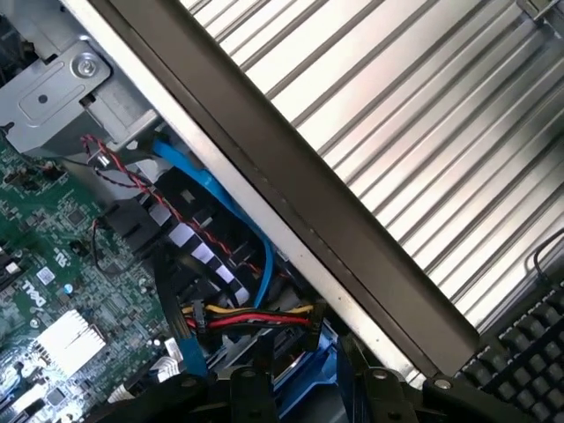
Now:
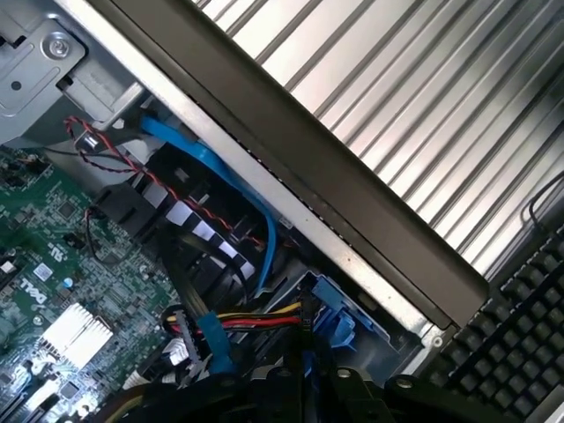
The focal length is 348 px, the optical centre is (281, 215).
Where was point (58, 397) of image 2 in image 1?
[44, 403]
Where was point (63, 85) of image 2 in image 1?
[85, 102]
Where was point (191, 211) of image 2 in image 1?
[193, 233]
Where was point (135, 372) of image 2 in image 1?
[121, 385]
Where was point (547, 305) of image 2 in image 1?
[547, 359]
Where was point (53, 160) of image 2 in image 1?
[69, 169]
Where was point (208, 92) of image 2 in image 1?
[218, 124]
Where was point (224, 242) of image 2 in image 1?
[222, 266]
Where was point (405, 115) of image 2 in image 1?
[415, 153]
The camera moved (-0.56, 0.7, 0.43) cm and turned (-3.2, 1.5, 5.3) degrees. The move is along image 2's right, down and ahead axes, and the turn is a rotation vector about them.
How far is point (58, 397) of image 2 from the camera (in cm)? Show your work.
Match in image 1: (44, 403)
Lens distortion: small
With the camera's turn undone = (44, 403) rotated by (3.2, -1.5, -5.3) degrees = (55, 403)
Shift in y = 403 - 397 = 6 px, too small to triangulate
Depth ≈ 30.3 cm
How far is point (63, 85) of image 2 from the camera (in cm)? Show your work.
Match in image 1: (85, 102)
Lens distortion: small
With the camera's turn undone = (85, 102) rotated by (3.2, -1.5, -5.3) degrees = (58, 98)
Shift in y = 98 - 85 = 13 px
Pixels from centre = 98 - 215 = -117 px
Depth = (focal length × move down - pixels from centre × move ahead) / shift = (348 × 0.7 - (-117) × 0.43) / 13 = (243.6 - (-50.31)) / 13 = 293.91 / 13 = 22.6 cm
